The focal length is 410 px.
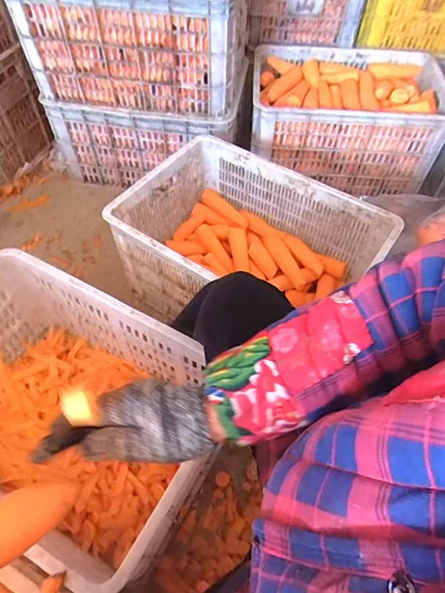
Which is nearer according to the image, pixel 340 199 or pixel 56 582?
pixel 56 582

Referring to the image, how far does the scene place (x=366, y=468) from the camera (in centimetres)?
21.5

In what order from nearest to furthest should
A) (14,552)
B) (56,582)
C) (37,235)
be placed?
(14,552) < (56,582) < (37,235)

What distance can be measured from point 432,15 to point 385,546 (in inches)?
56.83

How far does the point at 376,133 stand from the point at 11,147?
1.06m

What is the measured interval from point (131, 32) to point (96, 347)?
2.339 ft

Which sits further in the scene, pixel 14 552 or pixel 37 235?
pixel 37 235

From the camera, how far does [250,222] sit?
1.08m

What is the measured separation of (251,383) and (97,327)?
593mm

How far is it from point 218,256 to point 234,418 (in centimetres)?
76.1

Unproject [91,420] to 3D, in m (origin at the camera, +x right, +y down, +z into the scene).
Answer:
(-0.101, 0.095, 0.314)

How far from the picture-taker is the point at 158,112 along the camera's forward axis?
1.04 m

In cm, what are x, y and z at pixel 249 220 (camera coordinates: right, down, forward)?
(7.2, -20.1, 108.6)

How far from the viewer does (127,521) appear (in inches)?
27.38

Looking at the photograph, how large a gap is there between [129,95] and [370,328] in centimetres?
95.1

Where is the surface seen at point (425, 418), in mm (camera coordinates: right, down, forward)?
(94, 56, 189)

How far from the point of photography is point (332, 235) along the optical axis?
0.97m

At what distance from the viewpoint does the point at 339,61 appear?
4.111 feet

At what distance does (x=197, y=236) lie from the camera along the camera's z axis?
1081mm

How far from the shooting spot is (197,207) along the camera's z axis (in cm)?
110.7

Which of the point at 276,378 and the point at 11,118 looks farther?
the point at 11,118

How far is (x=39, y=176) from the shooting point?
1345mm

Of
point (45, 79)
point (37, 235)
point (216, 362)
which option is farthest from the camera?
point (37, 235)
